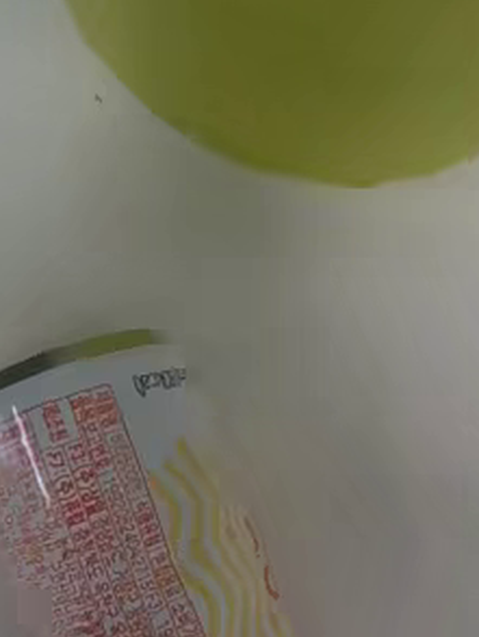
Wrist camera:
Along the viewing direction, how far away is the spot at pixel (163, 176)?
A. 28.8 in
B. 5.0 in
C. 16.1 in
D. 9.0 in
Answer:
D. 9.0 in
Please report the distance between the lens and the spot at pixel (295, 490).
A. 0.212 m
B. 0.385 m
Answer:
A. 0.212 m
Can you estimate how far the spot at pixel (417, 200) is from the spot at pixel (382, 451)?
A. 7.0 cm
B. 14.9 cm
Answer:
A. 7.0 cm
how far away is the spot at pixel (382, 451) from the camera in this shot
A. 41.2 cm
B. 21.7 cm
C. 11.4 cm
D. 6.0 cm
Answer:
B. 21.7 cm
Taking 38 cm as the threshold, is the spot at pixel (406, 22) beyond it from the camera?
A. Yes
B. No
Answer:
B. No
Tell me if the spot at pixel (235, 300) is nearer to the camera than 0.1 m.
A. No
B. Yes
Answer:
A. No
